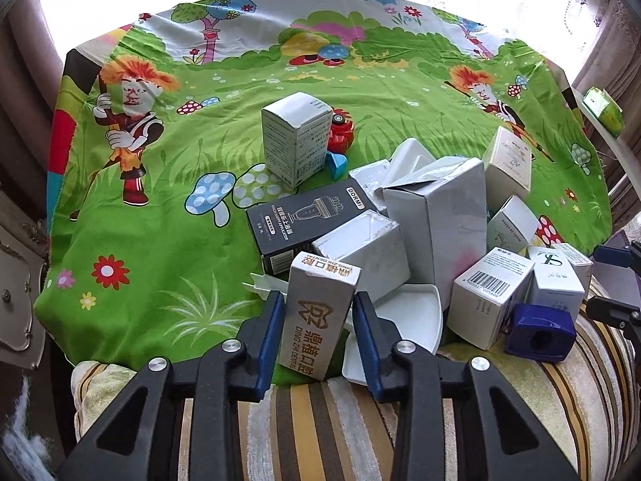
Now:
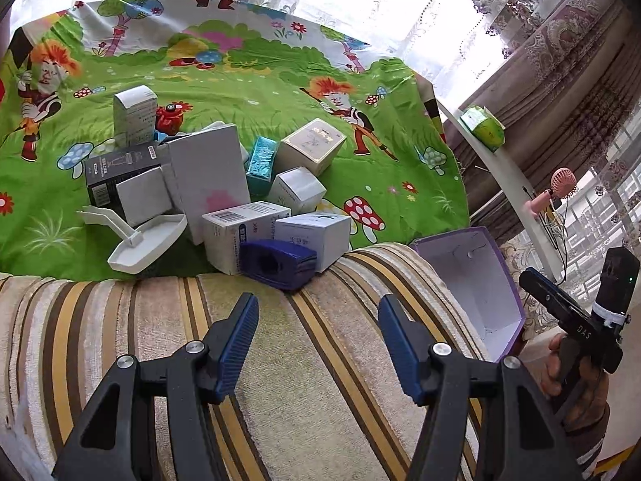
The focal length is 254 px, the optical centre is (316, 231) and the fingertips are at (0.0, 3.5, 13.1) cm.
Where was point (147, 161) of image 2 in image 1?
[351, 213]
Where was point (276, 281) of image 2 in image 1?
[540, 355]
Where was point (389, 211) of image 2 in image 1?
[566, 229]
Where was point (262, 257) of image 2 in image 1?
[536, 333]
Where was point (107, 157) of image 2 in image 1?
[283, 205]
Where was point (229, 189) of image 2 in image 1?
[472, 241]
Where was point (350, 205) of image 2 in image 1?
[540, 228]
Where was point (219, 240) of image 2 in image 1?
[483, 316]
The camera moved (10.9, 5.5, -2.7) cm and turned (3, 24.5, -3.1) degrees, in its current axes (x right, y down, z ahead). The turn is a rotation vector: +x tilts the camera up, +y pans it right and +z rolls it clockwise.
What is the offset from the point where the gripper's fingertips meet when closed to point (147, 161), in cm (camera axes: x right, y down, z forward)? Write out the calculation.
Match in image 1: (351, 213)
Lens distortion: too large to triangulate
Depth by eye ≈ 19.2 cm
Right of the camera ≈ -15.8 cm
Down from the camera ≈ -6.4 cm
From the fingertips = (right, down, depth) − fingertips = (-15.8, -6.4, 19.2) − (0.0, 3.5, 13.1) = (-15.8, -9.9, 6.1) cm
Would closing now pinch that exact spot? no
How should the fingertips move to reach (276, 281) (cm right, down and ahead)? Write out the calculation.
Match in image 1: (540, 355)
Lens distortion: too large to triangulate
Depth by eye ≈ 16.8 cm
Right of the camera = (x − centre x) × depth ÷ focal length = (276 − 316) × 16.8 ÷ 254 = -2.6 cm
Down from the camera = (y − centre y) × depth ÷ focal length = (281 − 231) × 16.8 ÷ 254 = 3.3 cm
From the fingertips = (right, down, depth) − fingertips = (-2.6, 3.3, 16.8) − (0.0, 3.5, 13.1) = (-2.6, -0.2, 3.7) cm
Would closing now pinch that exact spot? no
